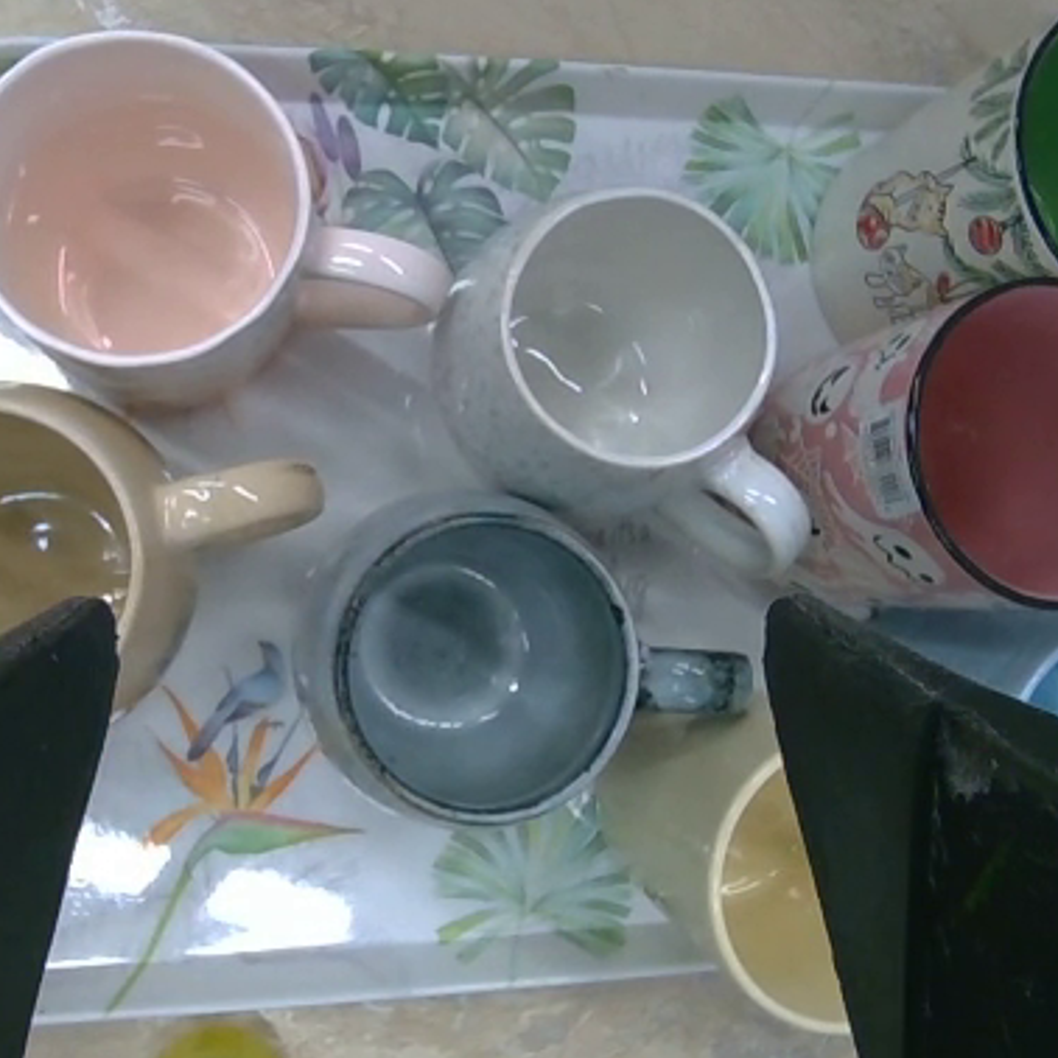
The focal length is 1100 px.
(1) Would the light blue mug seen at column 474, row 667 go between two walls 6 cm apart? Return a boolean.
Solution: false
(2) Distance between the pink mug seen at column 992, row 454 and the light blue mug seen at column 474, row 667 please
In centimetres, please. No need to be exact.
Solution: 18 cm
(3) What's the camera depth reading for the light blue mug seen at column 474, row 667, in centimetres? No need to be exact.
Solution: 36 cm
